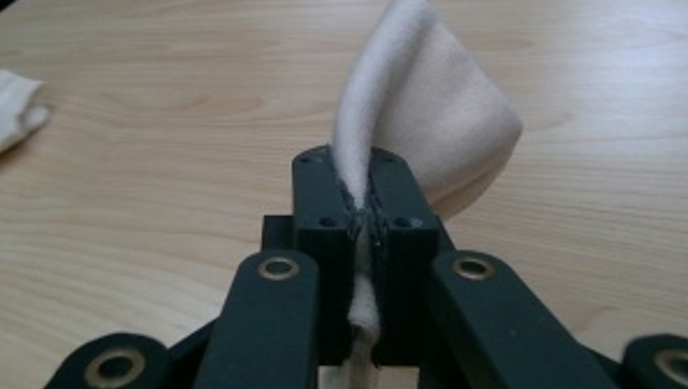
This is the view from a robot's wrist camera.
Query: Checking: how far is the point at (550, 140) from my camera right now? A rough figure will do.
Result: 23 centimetres
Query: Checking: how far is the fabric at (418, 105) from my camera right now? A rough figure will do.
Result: 12 centimetres
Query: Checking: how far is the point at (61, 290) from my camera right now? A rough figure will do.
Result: 24 centimetres
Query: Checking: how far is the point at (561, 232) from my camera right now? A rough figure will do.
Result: 20 centimetres
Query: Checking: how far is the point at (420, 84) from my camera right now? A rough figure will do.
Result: 12 centimetres
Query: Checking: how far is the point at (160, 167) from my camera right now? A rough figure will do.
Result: 28 centimetres
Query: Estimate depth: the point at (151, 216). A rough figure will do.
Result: 26 centimetres
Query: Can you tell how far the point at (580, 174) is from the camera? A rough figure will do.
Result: 22 centimetres
